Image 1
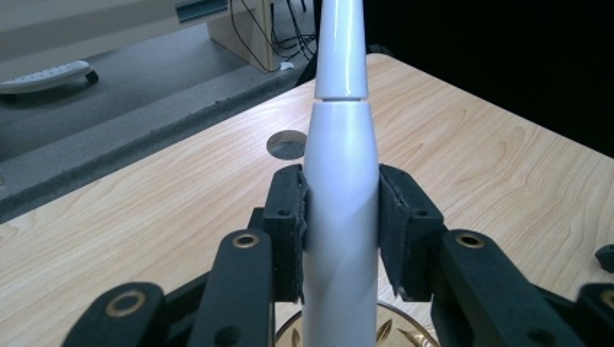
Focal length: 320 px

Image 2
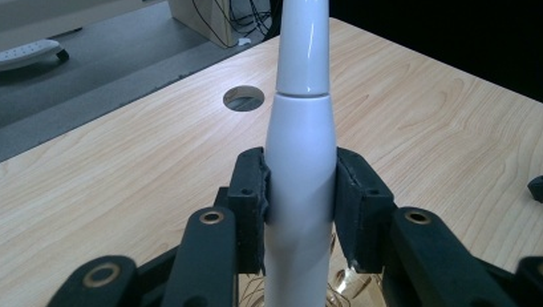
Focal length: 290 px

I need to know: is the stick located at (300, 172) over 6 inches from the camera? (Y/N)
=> N
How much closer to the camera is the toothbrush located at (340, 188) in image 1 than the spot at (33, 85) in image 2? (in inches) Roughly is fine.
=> 48 inches
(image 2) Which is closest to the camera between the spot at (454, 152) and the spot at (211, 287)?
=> The spot at (211, 287)
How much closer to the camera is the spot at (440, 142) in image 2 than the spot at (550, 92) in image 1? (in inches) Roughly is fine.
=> 18 inches
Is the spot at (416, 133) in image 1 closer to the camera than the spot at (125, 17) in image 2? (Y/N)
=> Y
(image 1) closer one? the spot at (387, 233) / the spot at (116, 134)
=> The spot at (387, 233)
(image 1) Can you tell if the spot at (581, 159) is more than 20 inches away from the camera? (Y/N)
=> N
